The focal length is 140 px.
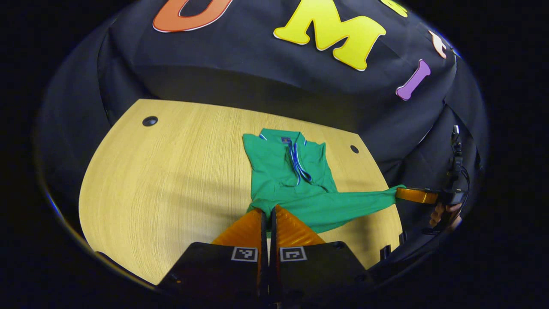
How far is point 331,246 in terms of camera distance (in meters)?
0.05

